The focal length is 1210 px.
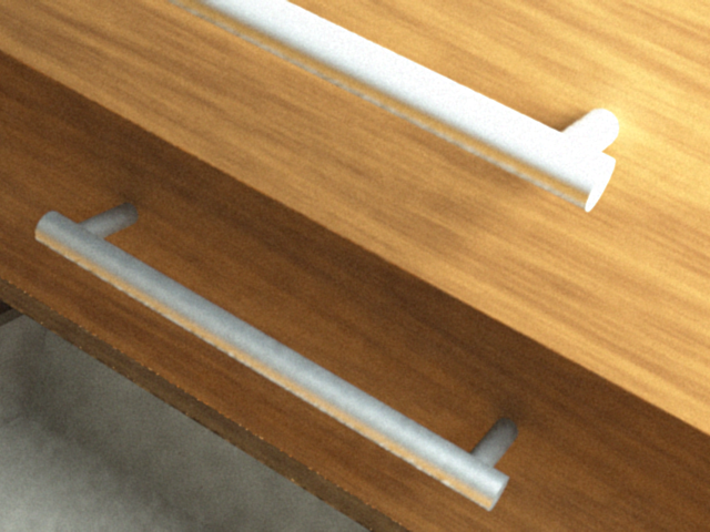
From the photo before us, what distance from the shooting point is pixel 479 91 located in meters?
0.267

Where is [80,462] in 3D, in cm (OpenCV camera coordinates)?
(-16.6, 11.9, 72.5)

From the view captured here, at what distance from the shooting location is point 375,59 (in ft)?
0.783

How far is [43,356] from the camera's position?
73.0 cm

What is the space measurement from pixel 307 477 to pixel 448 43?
35.1 centimetres

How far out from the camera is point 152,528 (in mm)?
697

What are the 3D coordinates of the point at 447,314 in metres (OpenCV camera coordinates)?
(0.028, 0.014, 0.362)

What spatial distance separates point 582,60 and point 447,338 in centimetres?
13.0

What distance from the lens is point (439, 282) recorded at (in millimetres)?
287

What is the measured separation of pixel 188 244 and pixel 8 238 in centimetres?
8.1

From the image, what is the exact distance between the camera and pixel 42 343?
0.725 m

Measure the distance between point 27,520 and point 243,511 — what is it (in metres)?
0.121

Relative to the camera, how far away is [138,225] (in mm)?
408

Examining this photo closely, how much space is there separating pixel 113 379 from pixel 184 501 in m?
0.084

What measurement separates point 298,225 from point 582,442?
109 mm

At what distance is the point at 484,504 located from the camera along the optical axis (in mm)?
335

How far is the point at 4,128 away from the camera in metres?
0.422

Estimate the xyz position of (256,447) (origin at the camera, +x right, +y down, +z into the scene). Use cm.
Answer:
(-4.8, 8.9, 59.0)
